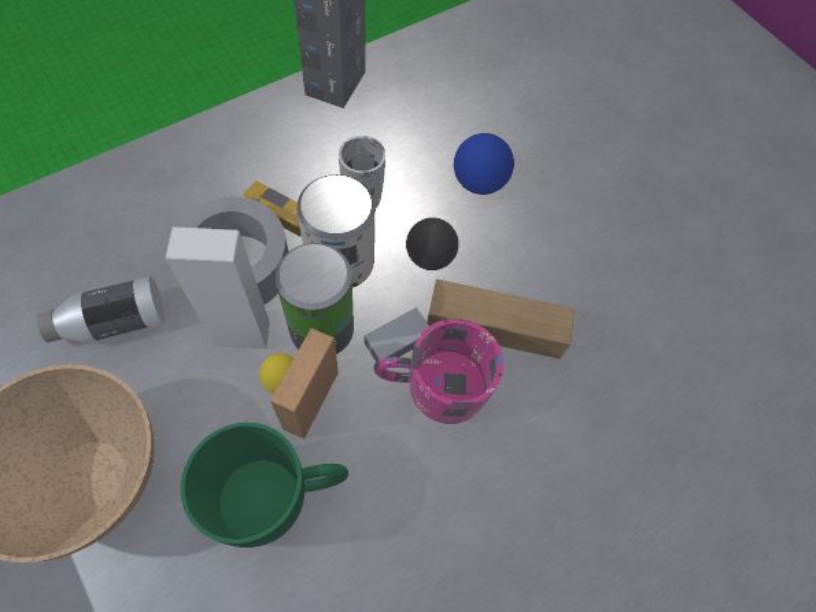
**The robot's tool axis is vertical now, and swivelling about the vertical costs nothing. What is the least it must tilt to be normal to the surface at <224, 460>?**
84 deg

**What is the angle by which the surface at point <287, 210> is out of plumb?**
89 deg

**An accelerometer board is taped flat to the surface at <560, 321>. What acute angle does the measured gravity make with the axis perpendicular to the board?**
0 deg

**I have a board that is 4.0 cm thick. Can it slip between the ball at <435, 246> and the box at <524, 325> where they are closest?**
no

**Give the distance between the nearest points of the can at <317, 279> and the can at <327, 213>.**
1.3 cm

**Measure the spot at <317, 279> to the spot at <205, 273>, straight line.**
9.3 cm

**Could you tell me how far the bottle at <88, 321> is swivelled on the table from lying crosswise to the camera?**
18 deg

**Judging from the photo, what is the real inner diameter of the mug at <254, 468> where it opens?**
8.6 cm

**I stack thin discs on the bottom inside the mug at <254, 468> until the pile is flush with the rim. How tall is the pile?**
9.2 cm

